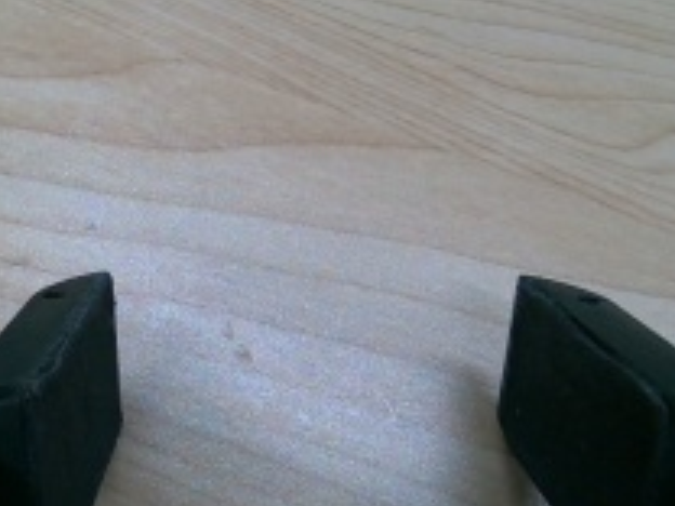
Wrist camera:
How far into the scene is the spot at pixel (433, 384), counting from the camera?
0.111 m
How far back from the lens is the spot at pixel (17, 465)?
0.061 m
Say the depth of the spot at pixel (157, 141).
0.133 m
